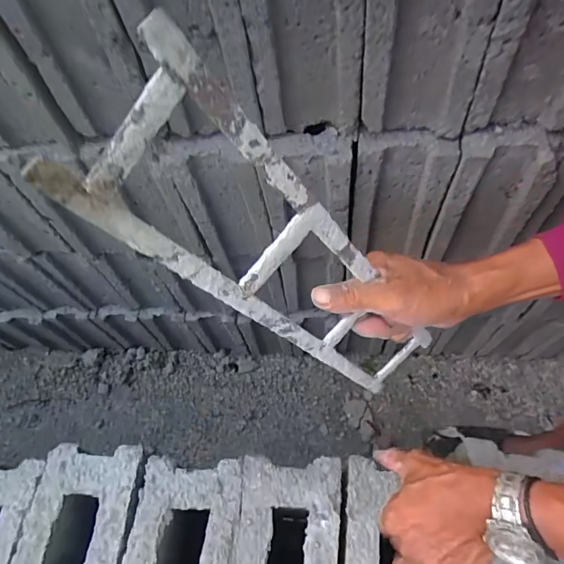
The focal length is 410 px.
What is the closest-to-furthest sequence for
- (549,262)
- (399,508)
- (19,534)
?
(549,262) → (399,508) → (19,534)

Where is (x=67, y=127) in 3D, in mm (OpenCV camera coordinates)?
(-216, -156, 417)

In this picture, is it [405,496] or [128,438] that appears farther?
[128,438]

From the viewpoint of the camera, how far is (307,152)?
0.41 m

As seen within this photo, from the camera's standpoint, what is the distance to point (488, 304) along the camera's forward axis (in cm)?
32.6

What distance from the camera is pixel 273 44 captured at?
0.34 metres

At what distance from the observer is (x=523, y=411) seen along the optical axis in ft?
2.74

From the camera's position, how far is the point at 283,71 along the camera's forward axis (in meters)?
0.36

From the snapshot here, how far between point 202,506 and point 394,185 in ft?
1.25

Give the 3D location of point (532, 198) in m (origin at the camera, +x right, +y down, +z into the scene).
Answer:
(0.262, -0.087, 0.426)

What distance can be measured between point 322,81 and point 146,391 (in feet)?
2.55

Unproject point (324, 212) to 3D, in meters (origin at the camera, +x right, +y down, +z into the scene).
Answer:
(0.027, -0.044, 0.262)

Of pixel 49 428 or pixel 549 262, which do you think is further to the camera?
pixel 49 428

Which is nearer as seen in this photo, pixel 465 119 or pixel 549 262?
pixel 549 262

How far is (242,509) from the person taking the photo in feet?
1.28

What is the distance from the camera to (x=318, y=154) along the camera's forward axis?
1.348 ft

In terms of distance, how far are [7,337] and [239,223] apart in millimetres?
752

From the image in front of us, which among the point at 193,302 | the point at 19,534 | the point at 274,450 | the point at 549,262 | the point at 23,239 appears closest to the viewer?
the point at 549,262

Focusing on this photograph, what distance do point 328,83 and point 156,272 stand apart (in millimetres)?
403

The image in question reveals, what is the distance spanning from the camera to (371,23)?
0.31 meters

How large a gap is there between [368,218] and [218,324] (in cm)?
42.9

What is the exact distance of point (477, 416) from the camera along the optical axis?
0.84 m

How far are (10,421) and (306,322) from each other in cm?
71.4
